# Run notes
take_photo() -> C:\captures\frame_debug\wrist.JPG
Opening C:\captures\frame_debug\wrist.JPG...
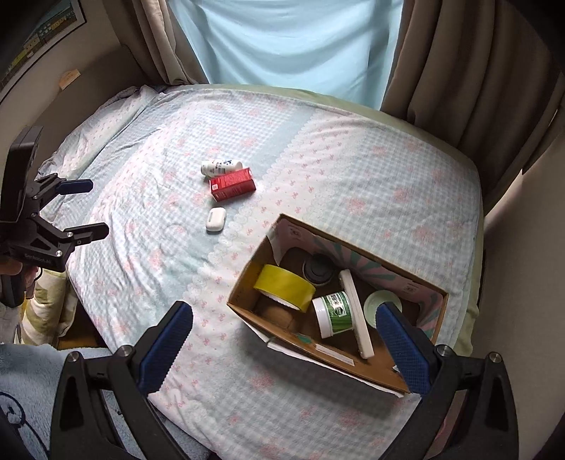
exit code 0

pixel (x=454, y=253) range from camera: 38.1 cm
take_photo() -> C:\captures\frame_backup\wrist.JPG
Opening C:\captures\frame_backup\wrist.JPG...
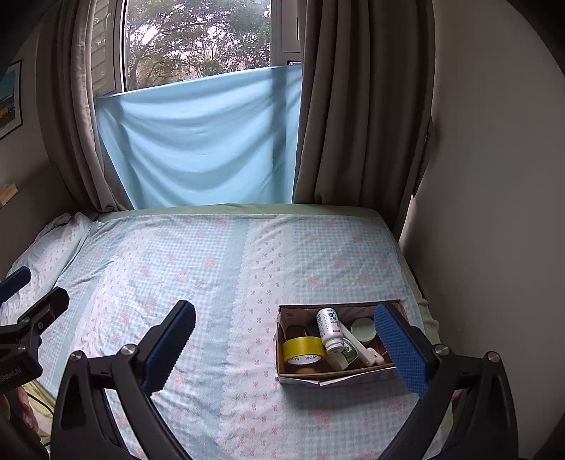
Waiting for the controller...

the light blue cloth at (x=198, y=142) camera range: 99.4 cm
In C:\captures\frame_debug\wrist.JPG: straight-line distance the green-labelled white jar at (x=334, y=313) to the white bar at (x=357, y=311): 4.0 cm
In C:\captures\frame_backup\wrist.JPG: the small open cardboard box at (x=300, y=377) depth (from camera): 37.5 cm
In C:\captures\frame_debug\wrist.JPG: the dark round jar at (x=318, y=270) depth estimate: 36.6 cm
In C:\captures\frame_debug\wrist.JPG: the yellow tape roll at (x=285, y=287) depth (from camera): 31.9 cm
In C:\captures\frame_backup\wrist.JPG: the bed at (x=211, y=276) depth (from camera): 68.8 cm
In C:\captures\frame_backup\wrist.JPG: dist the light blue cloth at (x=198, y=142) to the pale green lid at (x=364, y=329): 111.2 cm
